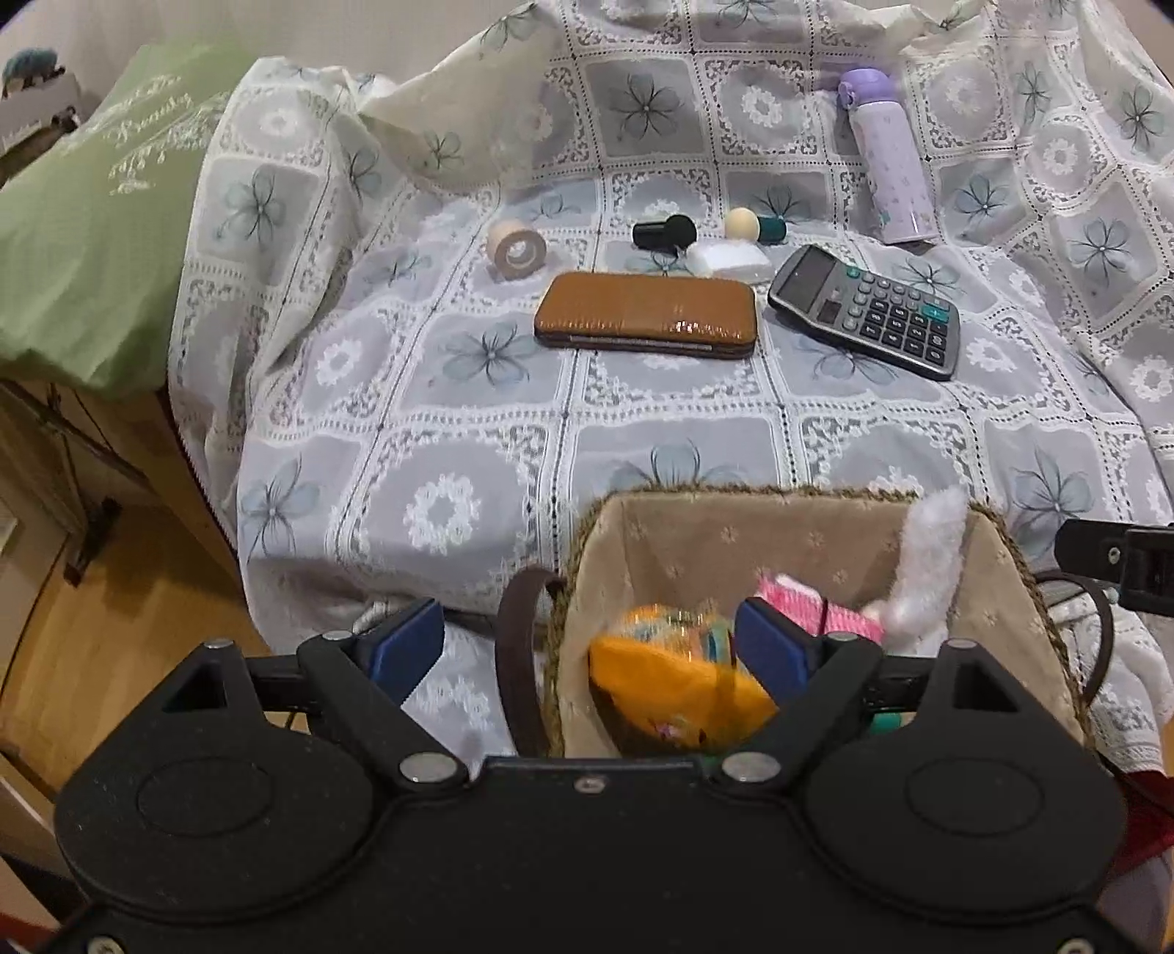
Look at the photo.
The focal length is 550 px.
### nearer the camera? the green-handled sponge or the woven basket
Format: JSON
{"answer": "woven basket"}

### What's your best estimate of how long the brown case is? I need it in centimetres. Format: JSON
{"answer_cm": 15}

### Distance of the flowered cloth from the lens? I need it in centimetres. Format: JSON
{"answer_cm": 33}

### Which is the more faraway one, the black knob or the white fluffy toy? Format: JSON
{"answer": "black knob"}

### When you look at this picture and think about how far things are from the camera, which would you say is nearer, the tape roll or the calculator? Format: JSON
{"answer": "calculator"}

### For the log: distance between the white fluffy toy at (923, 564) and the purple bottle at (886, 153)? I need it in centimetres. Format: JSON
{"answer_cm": 42}

